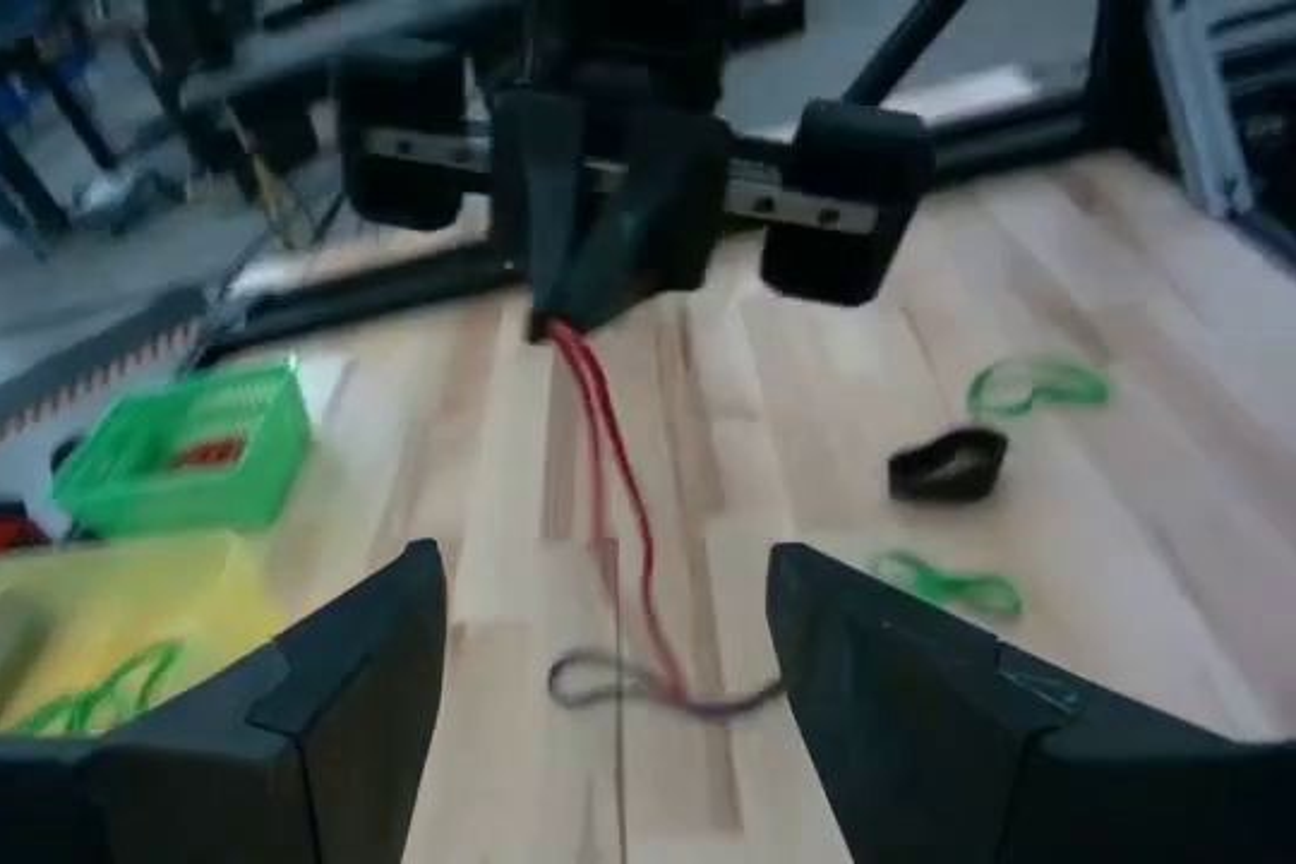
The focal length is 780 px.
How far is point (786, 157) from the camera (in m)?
0.242
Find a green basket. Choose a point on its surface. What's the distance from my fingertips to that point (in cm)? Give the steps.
Where the fingertips would meet: pixel (611, 575), depth ~ 11.0 cm
Green basket: pixel (126, 490), depth ~ 47.1 cm
Forward = object depth - fingertip depth = 47.1 - 11.0 = 36.1 cm
Right of the fingertips ~ -26.2 cm
Down from the fingertips ~ 1.2 cm
Total distance = sqrt(forward**2 + right**2 + down**2) = sqrt(36.1**2 + (-26.2)**2 + 1.2**2) = 44.6 cm
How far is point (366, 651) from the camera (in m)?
0.073
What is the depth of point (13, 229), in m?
4.235
